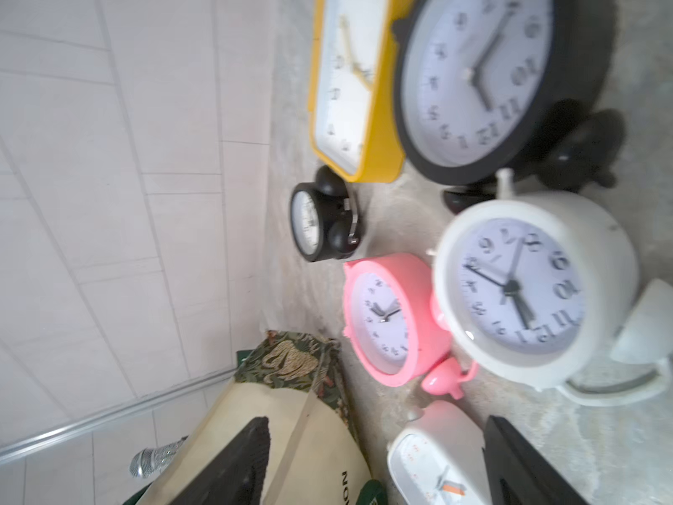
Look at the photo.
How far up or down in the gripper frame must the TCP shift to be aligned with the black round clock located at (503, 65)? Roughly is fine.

11 centimeters up

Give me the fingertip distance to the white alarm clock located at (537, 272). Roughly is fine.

roughly 9 centimeters

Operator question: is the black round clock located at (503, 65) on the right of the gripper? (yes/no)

yes

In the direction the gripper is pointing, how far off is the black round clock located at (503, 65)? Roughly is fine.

roughly 10 centimeters

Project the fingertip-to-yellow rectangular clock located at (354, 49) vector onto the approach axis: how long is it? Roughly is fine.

roughly 22 centimeters

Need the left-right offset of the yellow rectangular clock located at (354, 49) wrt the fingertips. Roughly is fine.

2 centimeters left

